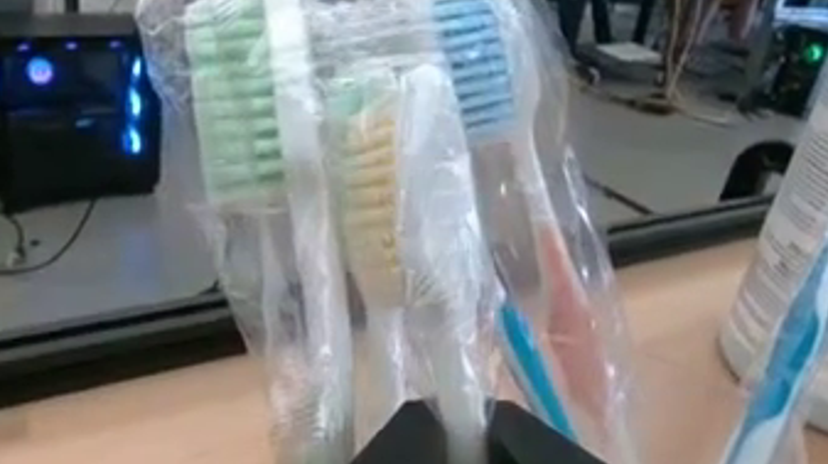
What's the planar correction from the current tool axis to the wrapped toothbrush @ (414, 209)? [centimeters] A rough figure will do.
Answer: Go 1 cm left and 3 cm up.
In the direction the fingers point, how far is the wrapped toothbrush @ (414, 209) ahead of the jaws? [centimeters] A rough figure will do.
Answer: About 1 cm, forward only.
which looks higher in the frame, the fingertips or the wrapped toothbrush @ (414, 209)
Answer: The wrapped toothbrush @ (414, 209) is higher in the frame.
